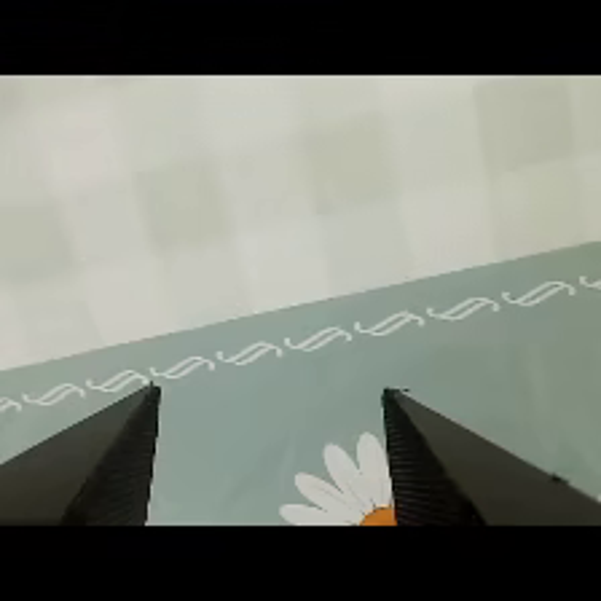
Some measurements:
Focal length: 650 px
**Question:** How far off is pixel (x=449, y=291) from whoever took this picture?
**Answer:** That's 30.2 centimeters.

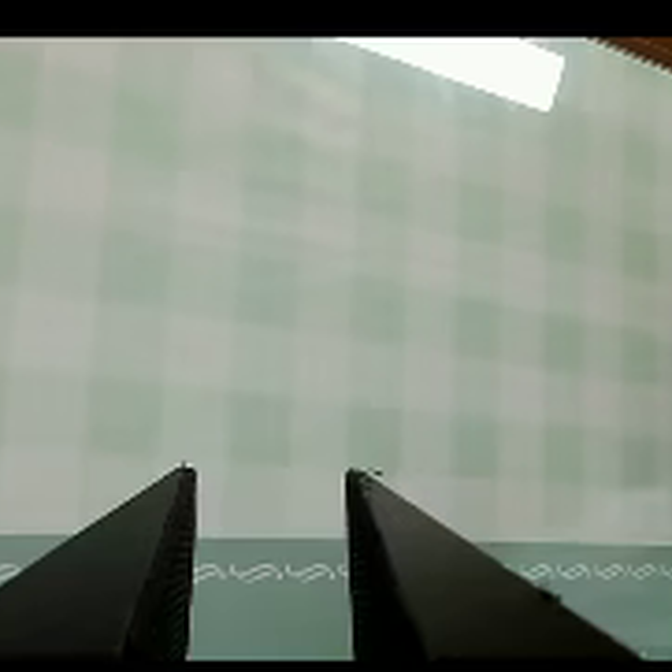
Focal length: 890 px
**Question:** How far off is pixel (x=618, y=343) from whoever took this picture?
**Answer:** That's 65.0 centimeters.

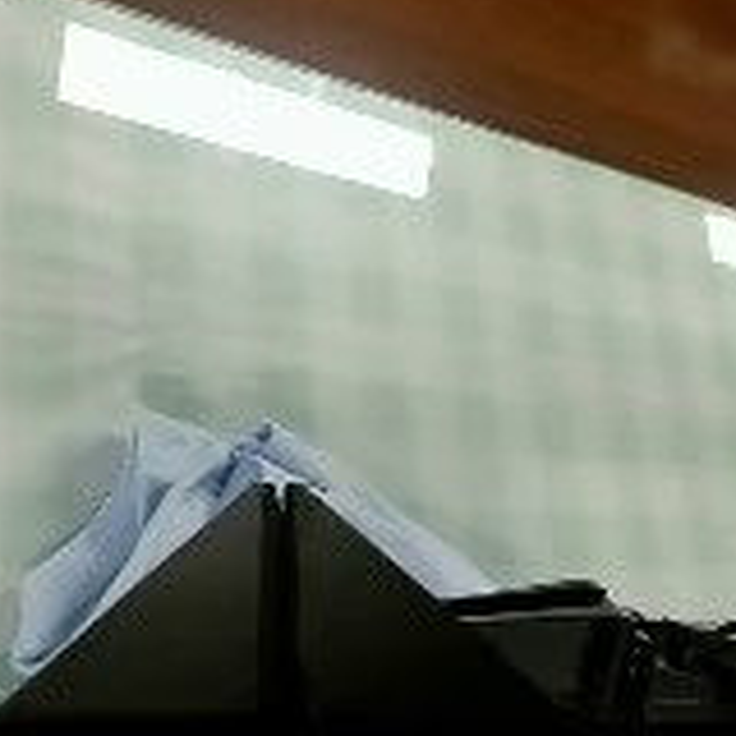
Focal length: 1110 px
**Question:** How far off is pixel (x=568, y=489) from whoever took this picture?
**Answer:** That's 77.6 centimeters.

